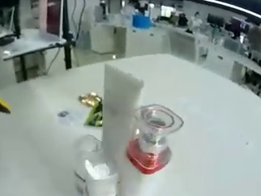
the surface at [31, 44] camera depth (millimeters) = 629
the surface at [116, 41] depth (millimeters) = 3586
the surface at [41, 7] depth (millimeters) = 724
